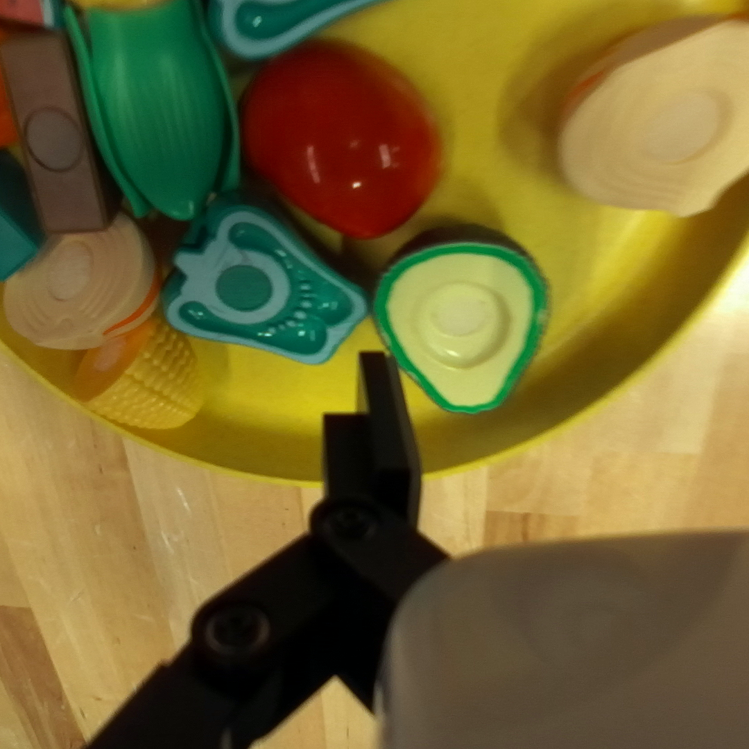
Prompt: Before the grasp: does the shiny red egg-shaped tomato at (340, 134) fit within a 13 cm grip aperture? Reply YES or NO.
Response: YES

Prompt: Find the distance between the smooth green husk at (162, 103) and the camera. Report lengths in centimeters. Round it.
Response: 19 cm

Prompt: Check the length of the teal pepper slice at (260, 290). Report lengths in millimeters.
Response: 58 mm

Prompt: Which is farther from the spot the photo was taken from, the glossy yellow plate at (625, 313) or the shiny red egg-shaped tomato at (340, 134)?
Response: The glossy yellow plate

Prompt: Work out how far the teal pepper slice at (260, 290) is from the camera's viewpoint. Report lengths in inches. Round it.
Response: 9 in

